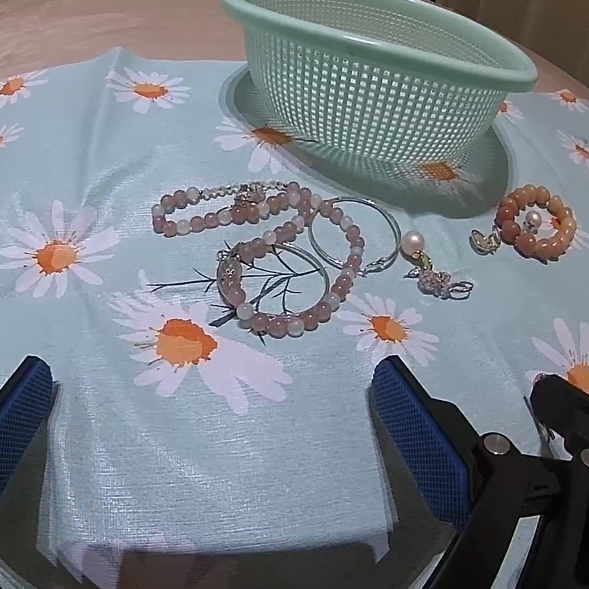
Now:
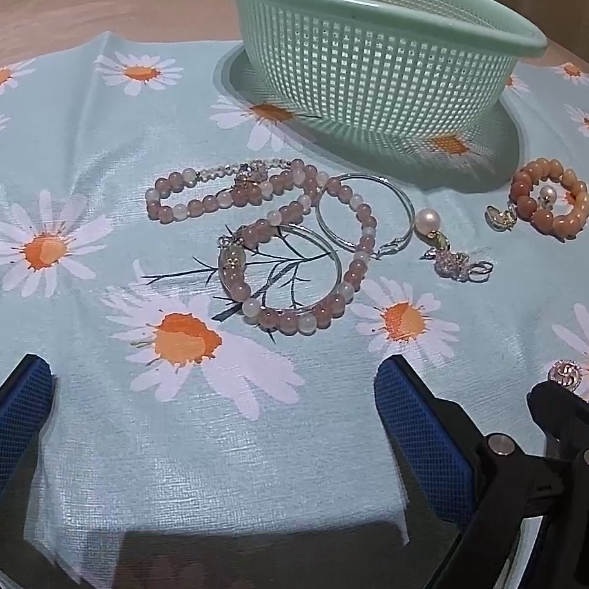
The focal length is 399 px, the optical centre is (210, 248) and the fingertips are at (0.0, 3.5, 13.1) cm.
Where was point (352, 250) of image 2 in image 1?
[339, 267]
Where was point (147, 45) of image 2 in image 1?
[157, 62]
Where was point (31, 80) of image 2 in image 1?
[44, 91]
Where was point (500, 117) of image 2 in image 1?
[491, 143]
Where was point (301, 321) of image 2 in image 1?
[290, 325]
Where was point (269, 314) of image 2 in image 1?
[260, 318]
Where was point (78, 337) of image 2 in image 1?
[86, 336]
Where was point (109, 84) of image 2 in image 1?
[119, 100]
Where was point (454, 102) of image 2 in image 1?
[444, 132]
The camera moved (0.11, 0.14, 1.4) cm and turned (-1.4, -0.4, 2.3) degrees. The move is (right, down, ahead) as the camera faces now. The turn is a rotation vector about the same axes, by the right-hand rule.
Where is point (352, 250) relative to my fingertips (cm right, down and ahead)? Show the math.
In image 1: (339, 267)
Lens distortion: small
Without the rotation = (339, 267) rotated by (1.4, 0.4, -2.3) degrees = (342, 252)
Parallax in x = 342 - 352 = -10 px
Pixels from centre = 342 - 210 = 132 px
Depth = (focal length * move right - pixels from centre * move ahead) / parallax = (399 * 0.11 - 132 * 1.4) / (-10) = (43.89 - 184.8) / (-10) = -140.91 / (-10) = 14.1 cm
Right of the camera ≈ 5.3 cm
Down from the camera ≈ 0.1 cm
Offset = (right, down, depth) - fingertips = (5.3, 0.1, 14.1) - (0.0, 3.5, 13.1) = (5.3, -3.4, 1.0) cm
Would the fingertips close on that exact spot? no
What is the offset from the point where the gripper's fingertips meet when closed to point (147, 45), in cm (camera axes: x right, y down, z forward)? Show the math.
In image 1: (157, 62)
Lens distortion: too large to triangulate
Depth ≈ 27.4 cm
Right of the camera ≈ -4.8 cm
Down from the camera ≈ -15.5 cm
Offset = (right, down, depth) - fingertips = (-4.8, -15.5, 27.4) - (0.0, 3.5, 13.1) = (-4.8, -19.0, 14.3) cm
Would the fingertips close on that exact spot? no
